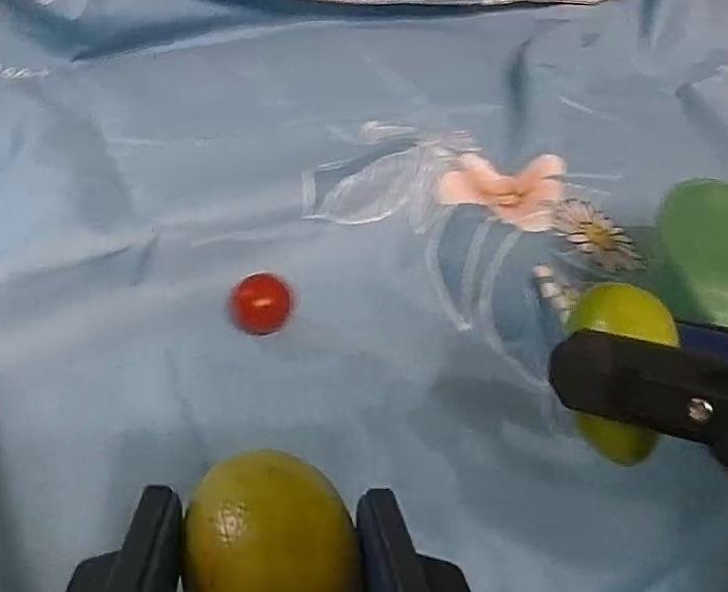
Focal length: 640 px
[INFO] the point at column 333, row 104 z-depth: 45.2 cm.
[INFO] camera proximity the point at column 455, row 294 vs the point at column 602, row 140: The point at column 455, row 294.
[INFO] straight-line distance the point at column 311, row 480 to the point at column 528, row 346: 22.2 cm.
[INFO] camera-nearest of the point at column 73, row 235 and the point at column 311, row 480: The point at column 311, row 480.
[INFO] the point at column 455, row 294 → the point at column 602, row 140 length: 27.0 cm.
